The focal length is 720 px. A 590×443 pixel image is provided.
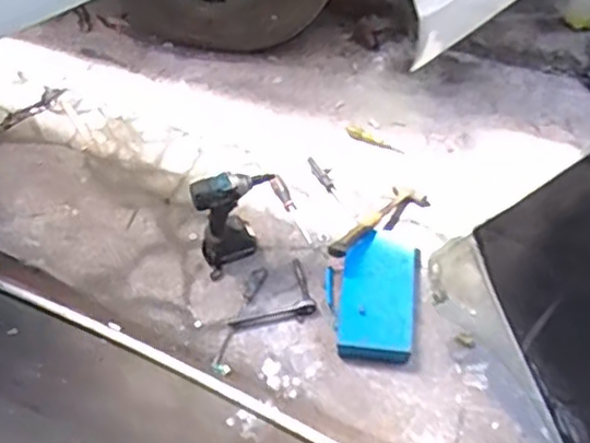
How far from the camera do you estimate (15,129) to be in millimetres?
1811

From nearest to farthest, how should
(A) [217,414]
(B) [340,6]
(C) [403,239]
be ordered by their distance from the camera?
(A) [217,414] → (C) [403,239] → (B) [340,6]

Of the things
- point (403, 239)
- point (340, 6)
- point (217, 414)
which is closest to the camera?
point (217, 414)

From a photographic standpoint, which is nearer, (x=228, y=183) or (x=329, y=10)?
(x=228, y=183)

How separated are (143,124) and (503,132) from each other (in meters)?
0.896

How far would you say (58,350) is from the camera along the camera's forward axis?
147.1 centimetres

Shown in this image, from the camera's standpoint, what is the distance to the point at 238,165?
1.742 meters

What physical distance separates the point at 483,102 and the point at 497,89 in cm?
5.5

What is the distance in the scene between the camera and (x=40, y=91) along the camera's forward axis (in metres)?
1.924

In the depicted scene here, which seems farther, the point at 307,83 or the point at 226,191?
the point at 307,83

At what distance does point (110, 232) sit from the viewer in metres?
1.633

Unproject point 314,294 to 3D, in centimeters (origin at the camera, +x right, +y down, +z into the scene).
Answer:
(4.0, 15.6, 153.5)

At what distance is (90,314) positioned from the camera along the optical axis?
1541mm

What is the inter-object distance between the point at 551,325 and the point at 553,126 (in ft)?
1.937

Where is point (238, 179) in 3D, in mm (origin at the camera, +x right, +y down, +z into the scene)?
(-113, -83, 1435)

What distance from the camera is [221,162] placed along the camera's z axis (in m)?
1.746

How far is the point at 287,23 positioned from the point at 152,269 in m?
0.730

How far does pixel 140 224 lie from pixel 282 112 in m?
0.469

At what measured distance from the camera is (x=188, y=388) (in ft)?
4.734

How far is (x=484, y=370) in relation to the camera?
57.05 inches

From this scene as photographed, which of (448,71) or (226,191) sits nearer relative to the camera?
(226,191)

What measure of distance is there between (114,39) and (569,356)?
1.549 metres

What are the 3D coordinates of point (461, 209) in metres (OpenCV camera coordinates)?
(0.375, -0.027, 1.637)
